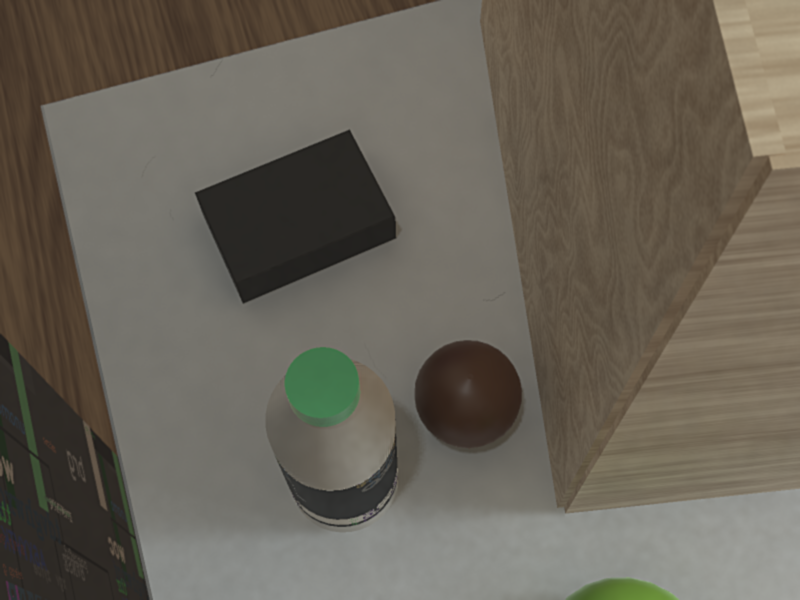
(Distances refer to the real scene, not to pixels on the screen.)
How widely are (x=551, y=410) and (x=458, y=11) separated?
0.922ft

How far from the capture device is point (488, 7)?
2.203 feet

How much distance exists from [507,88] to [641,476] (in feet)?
0.75

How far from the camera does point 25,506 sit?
0.90 m

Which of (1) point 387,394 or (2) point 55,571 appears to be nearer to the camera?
(1) point 387,394

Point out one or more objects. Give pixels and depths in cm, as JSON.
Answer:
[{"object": "box", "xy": [297, 215], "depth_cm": 63.4}, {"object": "bottle", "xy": [335, 439], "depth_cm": 47.1}]

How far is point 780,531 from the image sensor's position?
59.2 centimetres

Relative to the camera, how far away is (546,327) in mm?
574

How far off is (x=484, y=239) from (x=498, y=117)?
0.08 m

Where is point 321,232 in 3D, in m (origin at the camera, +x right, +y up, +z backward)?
(-0.044, 0.038, -0.629)

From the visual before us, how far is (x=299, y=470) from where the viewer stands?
19.22 inches

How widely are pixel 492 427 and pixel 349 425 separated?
12.4 cm

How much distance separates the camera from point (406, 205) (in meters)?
0.67

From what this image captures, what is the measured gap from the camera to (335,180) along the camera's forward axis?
642 mm

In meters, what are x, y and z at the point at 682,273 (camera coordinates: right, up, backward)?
(0.080, 0.008, -0.320)

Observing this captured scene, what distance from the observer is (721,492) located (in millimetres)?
588

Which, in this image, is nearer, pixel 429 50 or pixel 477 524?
pixel 477 524

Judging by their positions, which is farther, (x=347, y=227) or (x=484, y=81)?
(x=484, y=81)
